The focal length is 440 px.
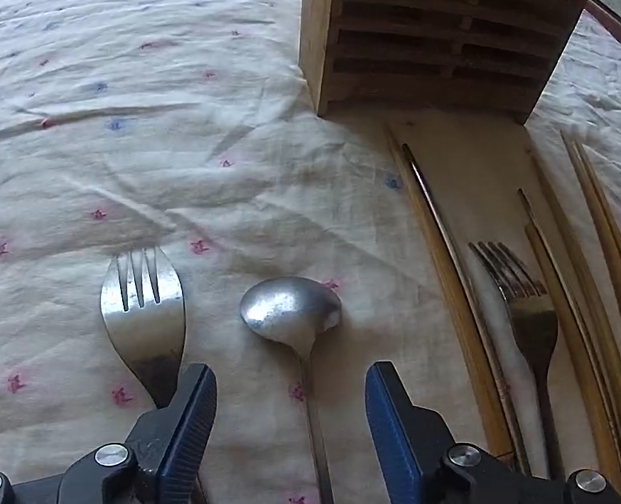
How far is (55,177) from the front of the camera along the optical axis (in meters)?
0.174

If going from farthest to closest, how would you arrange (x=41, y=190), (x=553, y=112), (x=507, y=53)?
(x=553, y=112) → (x=507, y=53) → (x=41, y=190)

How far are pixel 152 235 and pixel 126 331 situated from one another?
1.88 inches

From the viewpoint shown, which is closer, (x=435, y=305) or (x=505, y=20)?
(x=435, y=305)

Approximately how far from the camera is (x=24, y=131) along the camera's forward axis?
19.0cm

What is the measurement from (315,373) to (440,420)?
5.8 cm

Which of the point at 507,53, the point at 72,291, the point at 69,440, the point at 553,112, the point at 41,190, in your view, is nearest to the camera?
the point at 69,440

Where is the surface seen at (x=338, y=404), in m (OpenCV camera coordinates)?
(0.009, 0.049, 0.136)

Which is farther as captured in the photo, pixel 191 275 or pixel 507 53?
pixel 507 53

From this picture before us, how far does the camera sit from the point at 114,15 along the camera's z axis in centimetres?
27.0

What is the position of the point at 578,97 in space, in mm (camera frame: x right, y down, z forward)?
(216, -124, 288)

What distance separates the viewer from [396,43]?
19.4cm

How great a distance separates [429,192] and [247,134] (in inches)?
3.53

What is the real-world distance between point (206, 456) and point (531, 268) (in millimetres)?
154

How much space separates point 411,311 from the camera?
0.160 m

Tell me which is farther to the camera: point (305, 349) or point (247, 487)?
point (305, 349)

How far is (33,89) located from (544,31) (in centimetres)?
29.5

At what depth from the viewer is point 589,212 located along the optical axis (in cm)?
21.2

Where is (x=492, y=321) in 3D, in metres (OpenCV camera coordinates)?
(0.072, 0.027, 0.162)

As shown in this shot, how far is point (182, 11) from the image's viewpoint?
276 mm

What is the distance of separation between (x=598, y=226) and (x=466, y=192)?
8.6cm

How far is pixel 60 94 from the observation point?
0.689ft

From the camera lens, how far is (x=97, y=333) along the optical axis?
136mm
